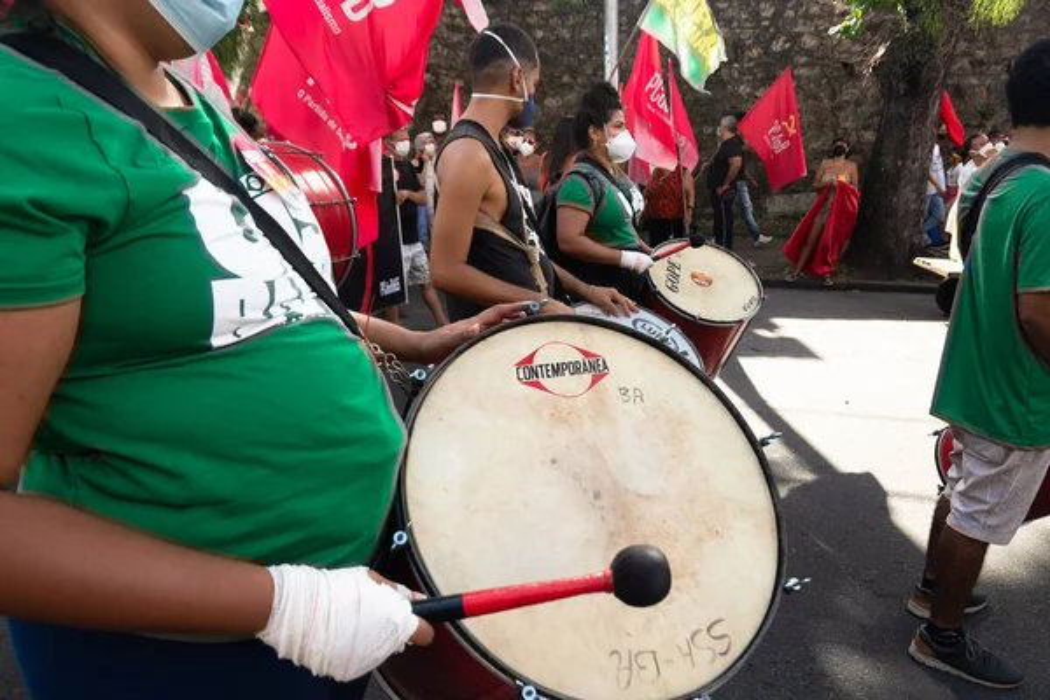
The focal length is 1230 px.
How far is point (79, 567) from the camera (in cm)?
181.1
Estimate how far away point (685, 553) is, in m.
2.32
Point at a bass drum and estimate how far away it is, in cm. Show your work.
Position in the image: (321, 200)
Endpoints: (287, 142), (352, 263)
Apparent size = sqrt((352 - 287)^2 + (263 - 142)^2) = 137 px
True size: about 39.6 cm
Distance = focal length * true size / apparent size = 1230 * 39.6 / 137 = 355.5 cm
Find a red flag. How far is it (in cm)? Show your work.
Position in the image: (314, 126)
Endpoints: (263, 48), (378, 226)
Apparent size = sqrt((378 - 263)^2 + (226 - 48)^2) = 212 px
True size: about 74.0 cm
Distance = focal length * true size / apparent size = 1230 * 74.0 / 212 = 429.3 cm
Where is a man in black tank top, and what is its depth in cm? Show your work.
Position in the image: (497, 195)
Endpoints: (483, 34), (504, 300)
Apparent size = sqrt((504 - 483)^2 + (300 - 34)^2) = 267 px
True size: about 73.3 cm
Distance = focal length * true size / apparent size = 1230 * 73.3 / 267 = 337.7 cm
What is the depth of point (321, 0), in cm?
391.6
